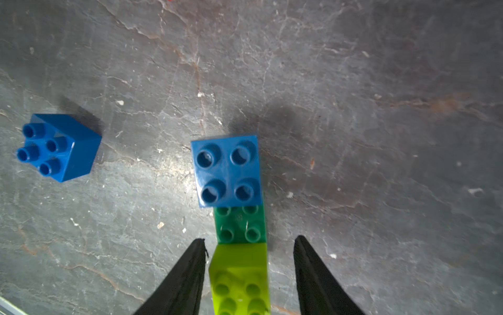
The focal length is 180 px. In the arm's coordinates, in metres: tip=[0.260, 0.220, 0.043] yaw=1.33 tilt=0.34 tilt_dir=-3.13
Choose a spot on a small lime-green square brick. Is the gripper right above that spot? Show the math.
Small lime-green square brick: pixel (238, 266)
Going straight down, the gripper lands at: (249, 249)
Error right in the picture ≈ -0.006 m
Error up in the picture ≈ -0.005 m
Picture right, in the arm's axes = (cos(yaw), sin(yaw)) = (cos(1.33), sin(1.33)) = (0.238, 0.971)
Picture up, in the arm's axes = (-sin(yaw), cos(yaw)) = (-0.971, 0.238)
Move = error right · picture right + error up · picture up = -0.006 · (0.238, 0.971) + (-0.005) · (-0.971, 0.238) = (0.003, -0.007) m
Goal = tip + move = (0.260, 0.220) + (0.003, -0.007) = (0.263, 0.213) m
Distance to move = √(0.003² + (-0.007)²) = 0.008 m
Lined up (within 0.02 m)? 0.008 < 0.02, so yes
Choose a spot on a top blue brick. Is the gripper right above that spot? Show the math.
Top blue brick: pixel (226, 159)
Going straight down, the gripper lands at: (249, 249)
Error right in the picture ≈ -0.011 m
Error up in the picture ≈ 0.050 m
Picture right, in the arm's axes = (cos(yaw), sin(yaw)) = (cos(1.33), sin(1.33)) = (0.238, 0.971)
Picture up, in the arm's axes = (-sin(yaw), cos(yaw)) = (-0.971, 0.238)
Move = error right · picture right + error up · picture up = -0.011 · (0.238, 0.971) + 0.050 · (-0.971, 0.238) = (-0.051, 0.001) m
Goal = tip + move = (0.260, 0.220) + (-0.051, 0.001) = (0.209, 0.221) m
Distance to move = √((-0.051)² + 0.001²) = 0.051 m
Lined up (within 0.02 m)? 0.051 ≥ 0.02, so no
